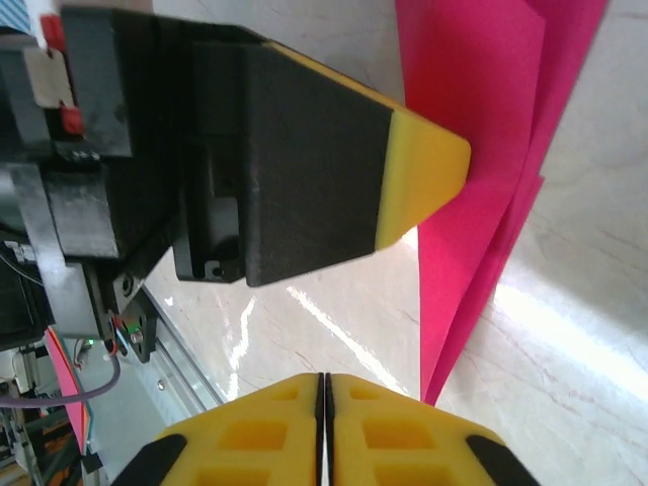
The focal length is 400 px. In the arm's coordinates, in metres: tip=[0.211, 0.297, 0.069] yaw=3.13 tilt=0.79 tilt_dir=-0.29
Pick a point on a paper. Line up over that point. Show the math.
Paper: pixel (491, 66)
Going straight down, the gripper lands at: (450, 312)
Offset right in the image ≈ 0.007 m
Offset up in the image ≈ 0.077 m
Image right, in the arm's axes = (cos(yaw), sin(yaw)) = (cos(3.13), sin(3.13)) = (-1.000, 0.012)
Image up, in the arm's axes = (-sin(yaw), cos(yaw)) = (-0.012, -1.000)
Move = offset right · image right + offset up · image up = 0.007 · (-1.000, 0.012) + 0.077 · (-0.012, -1.000) = (-0.008, -0.077) m
New position = tip + move = (0.211, 0.297) + (-0.008, -0.077) = (0.203, 0.220) m
Length of the move = √((-0.008)² + (-0.077)²) = 0.077 m
Already lined up (within 0.02 m)? 0.077 ≥ 0.02, so no
